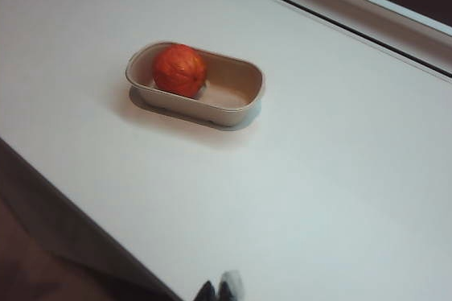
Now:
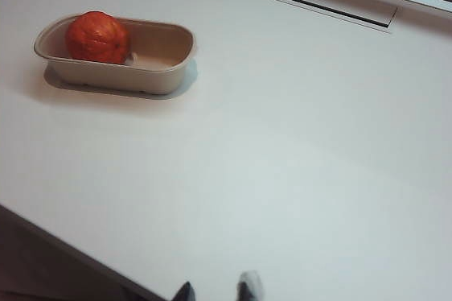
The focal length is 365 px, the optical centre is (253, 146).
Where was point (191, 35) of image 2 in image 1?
[261, 74]
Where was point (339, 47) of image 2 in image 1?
[400, 95]
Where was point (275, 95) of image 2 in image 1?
[331, 139]
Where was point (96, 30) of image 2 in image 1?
[180, 64]
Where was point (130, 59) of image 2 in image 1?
[204, 86]
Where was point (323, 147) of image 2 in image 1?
[370, 202]
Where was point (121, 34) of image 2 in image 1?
[201, 68]
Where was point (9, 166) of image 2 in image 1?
[96, 179]
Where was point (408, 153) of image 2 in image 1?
out of view
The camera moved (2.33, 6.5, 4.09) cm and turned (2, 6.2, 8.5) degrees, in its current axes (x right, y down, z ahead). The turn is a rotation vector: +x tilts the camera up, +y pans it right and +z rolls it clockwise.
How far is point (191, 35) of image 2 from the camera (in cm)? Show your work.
Match in image 1: (261, 74)
Lens distortion: small
Without the rotation = (261, 74) rotated by (-2, -6.2, -8.5) degrees = (212, 89)
Parallax in y = 89 − 35 = 54 px
Pixels from centre = 89 − 146 = -57 px
Depth = (focal length × move down − pixels from centre × move ahead) ÷ parallax = (365 × 6.5 − (-57) × 4.09) ÷ 54 = (2372.5 − (-233.13)) ÷ 54 = 2605.63 ÷ 54 = 48.3 cm
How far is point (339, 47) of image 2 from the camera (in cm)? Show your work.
Match in image 1: (400, 95)
Lens distortion: small
Without the rotation = (400, 95) rotated by (-2, -6.2, -8.5) degrees = (348, 92)
Parallax in y = 92 − 47 = 45 px
Pixels from centre = 92 − 146 = -54 px
Depth = (focal length × move down − pixels from centre × move ahead) ÷ parallax = (365 × 6.5 − (-54) × 4.09) ÷ 45 = (2372.5 − (-220.86)) ÷ 45 = 2593.36 ÷ 45 = 57.6 cm
